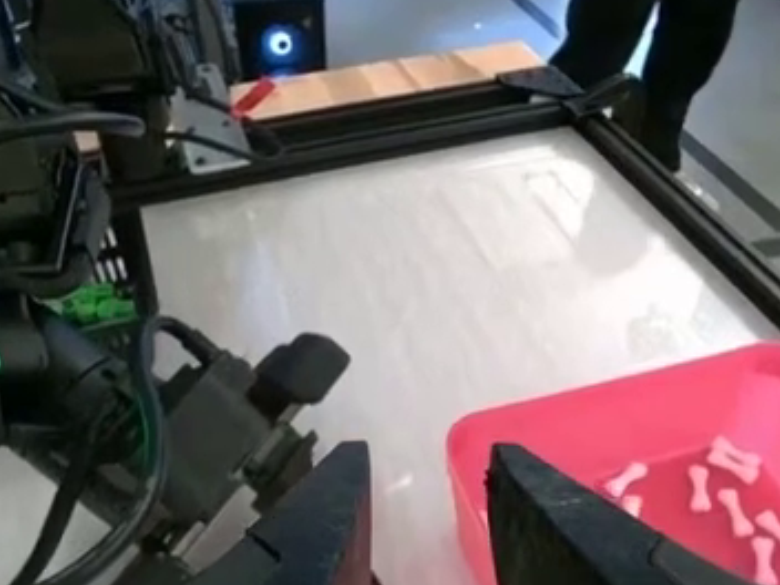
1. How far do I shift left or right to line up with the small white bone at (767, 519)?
right: 17.6 cm
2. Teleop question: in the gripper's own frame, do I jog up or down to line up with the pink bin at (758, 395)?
down
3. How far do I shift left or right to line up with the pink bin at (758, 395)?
right: 18.1 cm
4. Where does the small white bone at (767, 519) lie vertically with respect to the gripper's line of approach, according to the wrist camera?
down: 13.6 cm
